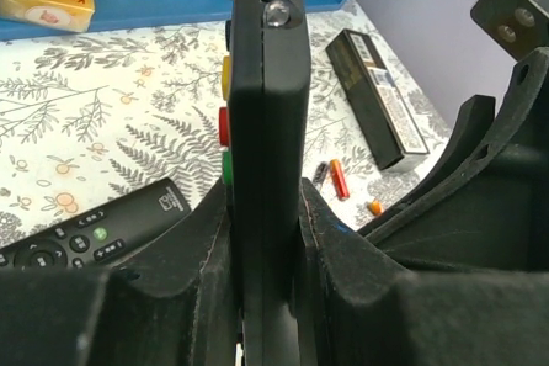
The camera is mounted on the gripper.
- Can I get the width of the dark battery at column 390, row 131? A rough figure will do.
- I'd put it at 6 centimeters.
- Of the remote control at column 104, row 234 and the dark battery at column 390, row 131, which is a longer way from the camera?
- the dark battery
- How long is the dark battery at column 390, row 131, measured along its longest visible side? A rough figure will do.
- close to 19 centimeters
